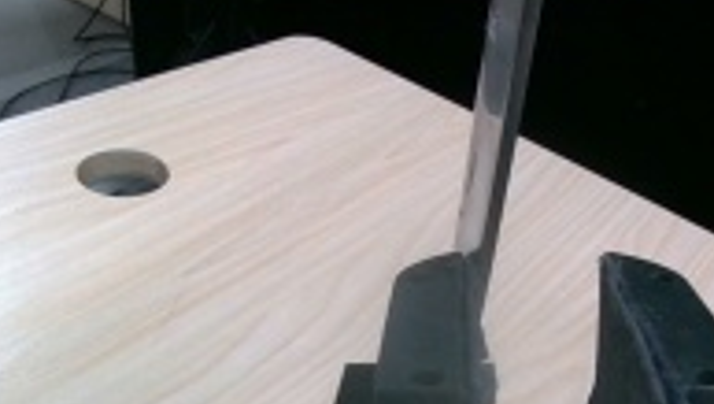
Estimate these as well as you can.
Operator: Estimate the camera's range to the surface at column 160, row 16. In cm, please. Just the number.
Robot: 149.5
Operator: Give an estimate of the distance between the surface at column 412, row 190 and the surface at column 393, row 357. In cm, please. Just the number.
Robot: 43.4
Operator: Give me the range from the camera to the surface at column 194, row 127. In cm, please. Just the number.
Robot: 54.1
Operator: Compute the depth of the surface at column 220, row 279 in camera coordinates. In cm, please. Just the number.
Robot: 41.9
